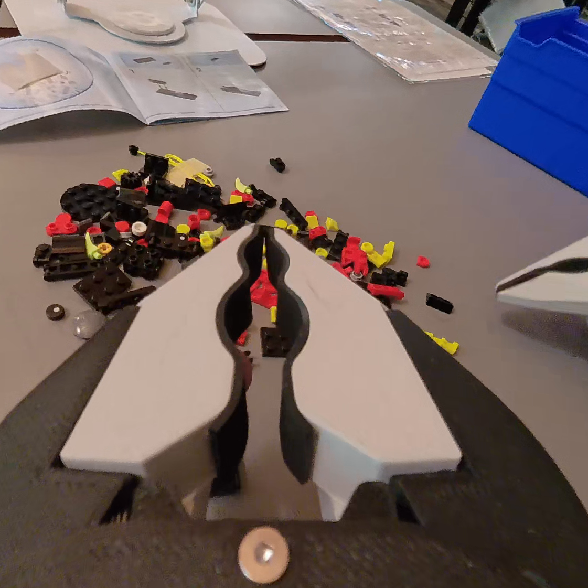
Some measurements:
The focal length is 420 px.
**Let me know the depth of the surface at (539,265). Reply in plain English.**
Close to 246 mm.

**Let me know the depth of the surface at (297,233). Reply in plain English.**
Close to 270 mm.

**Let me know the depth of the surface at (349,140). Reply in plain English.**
Close to 375 mm.

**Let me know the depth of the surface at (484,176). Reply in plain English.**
Close to 394 mm.

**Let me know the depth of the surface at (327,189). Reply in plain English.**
Close to 321 mm.

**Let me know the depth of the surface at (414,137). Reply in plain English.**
Close to 410 mm.

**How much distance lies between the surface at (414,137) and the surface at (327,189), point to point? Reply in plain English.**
Straight line: 148 mm.

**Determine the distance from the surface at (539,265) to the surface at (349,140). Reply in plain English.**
Estimated: 199 mm.

